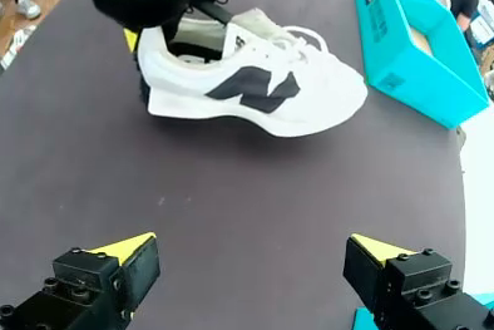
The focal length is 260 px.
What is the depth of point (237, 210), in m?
0.327
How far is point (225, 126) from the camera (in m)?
0.367
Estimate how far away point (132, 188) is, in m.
0.297
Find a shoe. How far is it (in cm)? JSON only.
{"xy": [251, 69], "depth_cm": 25.8}
